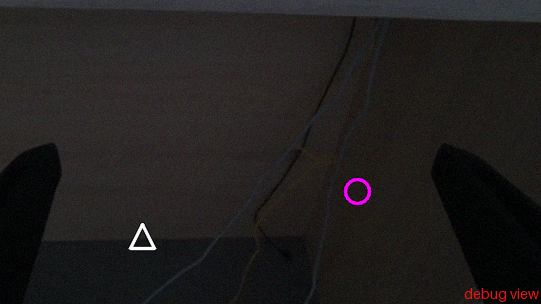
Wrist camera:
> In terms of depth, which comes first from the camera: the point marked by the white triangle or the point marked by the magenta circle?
The point marked by the magenta circle
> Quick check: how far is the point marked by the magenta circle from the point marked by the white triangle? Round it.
58cm
